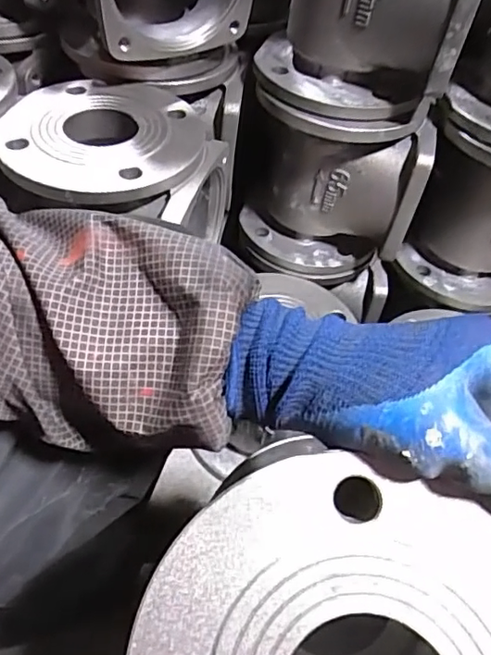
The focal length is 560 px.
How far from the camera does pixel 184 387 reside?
0.223 m

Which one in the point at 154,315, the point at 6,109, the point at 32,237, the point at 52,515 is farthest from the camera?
the point at 6,109

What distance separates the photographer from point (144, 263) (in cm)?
24.7

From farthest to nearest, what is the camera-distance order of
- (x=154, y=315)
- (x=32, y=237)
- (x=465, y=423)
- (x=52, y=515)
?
(x=52, y=515), (x=32, y=237), (x=154, y=315), (x=465, y=423)

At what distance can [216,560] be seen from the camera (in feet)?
0.756

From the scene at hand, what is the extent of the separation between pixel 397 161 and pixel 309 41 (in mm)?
147

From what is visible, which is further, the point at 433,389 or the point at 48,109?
the point at 48,109

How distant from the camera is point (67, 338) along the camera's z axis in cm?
23.3

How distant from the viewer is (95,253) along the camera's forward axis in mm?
248

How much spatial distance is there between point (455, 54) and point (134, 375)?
392mm

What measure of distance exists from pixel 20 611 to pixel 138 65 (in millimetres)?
522

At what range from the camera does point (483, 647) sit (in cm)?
22.2

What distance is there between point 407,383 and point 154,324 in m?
0.105

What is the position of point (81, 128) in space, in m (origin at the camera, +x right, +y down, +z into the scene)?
(-0.145, -0.177, 0.483)

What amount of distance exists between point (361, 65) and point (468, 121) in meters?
0.112

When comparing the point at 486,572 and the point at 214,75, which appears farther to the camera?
the point at 214,75

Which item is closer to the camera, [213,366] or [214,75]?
[213,366]

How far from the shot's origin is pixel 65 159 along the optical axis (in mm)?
446

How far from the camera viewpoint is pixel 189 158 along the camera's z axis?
45.9 cm

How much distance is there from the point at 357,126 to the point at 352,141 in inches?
0.72

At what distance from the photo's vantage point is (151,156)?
0.460m

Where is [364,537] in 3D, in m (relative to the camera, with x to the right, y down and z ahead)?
(0.046, 0.081, 0.229)

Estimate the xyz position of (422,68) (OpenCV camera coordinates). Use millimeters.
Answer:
(161, -235, 502)
